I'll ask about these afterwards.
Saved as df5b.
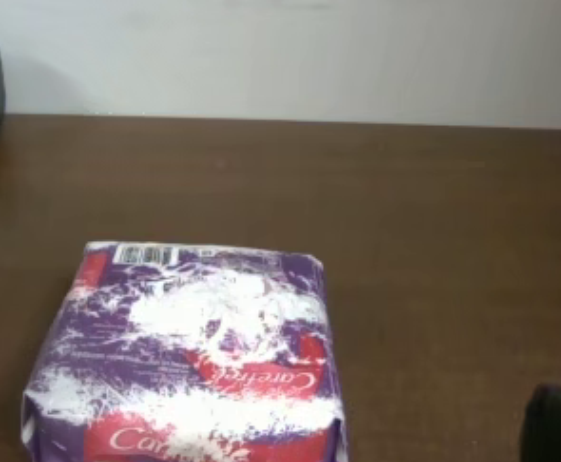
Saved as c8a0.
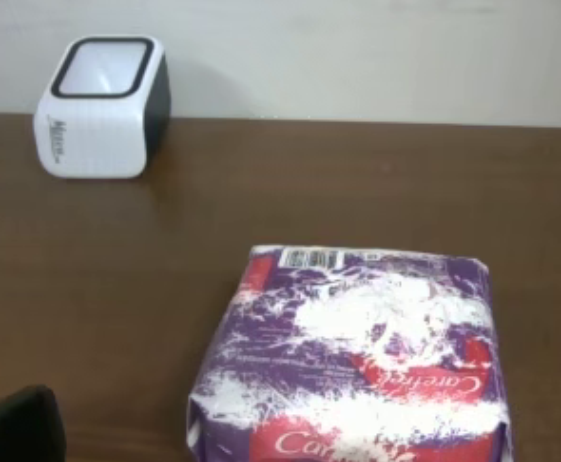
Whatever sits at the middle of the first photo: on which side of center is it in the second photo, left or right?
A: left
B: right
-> B
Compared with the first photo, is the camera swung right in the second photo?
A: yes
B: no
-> B
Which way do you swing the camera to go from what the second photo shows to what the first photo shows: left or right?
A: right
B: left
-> A
